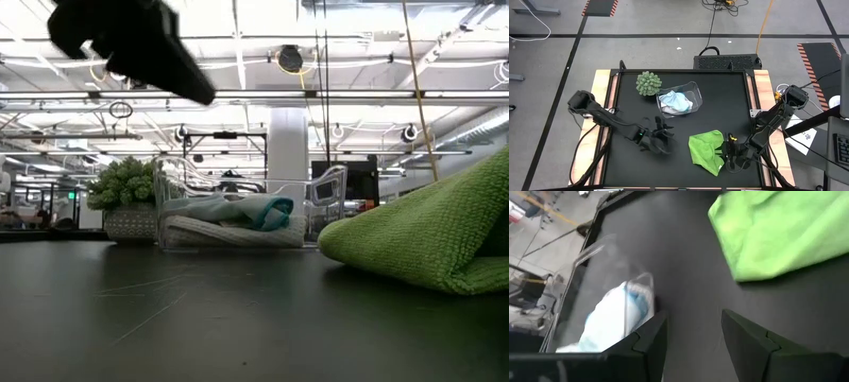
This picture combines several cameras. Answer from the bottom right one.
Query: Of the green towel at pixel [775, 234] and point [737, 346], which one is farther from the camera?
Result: green towel at pixel [775, 234]
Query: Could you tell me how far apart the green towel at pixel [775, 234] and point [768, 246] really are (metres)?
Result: 0.022
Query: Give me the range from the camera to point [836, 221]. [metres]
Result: 0.185
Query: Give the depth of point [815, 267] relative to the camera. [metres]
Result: 0.209
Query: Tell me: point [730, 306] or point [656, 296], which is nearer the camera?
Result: point [730, 306]
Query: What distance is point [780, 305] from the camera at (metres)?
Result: 0.209
